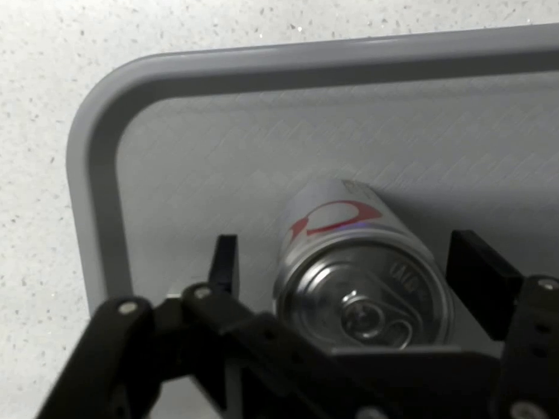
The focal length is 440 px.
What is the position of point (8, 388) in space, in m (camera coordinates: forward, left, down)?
(0.267, 0.168, 0.111)

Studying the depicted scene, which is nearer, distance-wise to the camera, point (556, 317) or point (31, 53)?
point (556, 317)

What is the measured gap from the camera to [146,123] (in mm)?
229

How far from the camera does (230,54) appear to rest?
0.217 m

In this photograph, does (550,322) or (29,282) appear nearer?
(550,322)

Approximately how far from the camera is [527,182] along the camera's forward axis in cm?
23.5

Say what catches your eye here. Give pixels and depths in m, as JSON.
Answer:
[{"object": "grey rectangular tray", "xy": [211, 160], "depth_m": 0.234}, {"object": "small silver-grey cylindrical metal can", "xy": [355, 271], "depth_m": 0.146}]

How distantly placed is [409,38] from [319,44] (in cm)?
4.3

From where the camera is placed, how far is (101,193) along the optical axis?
233 mm

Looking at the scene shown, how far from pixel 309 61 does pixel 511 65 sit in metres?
0.099

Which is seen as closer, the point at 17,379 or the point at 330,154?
the point at 330,154

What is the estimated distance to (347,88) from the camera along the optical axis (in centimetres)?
22.5

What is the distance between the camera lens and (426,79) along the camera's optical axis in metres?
0.223

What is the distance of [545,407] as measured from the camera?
0.243ft

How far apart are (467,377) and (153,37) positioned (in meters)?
0.204

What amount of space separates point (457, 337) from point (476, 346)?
1.2cm

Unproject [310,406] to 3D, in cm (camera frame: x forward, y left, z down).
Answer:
(7.4, -0.5, 3.3)

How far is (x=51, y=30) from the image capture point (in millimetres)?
220
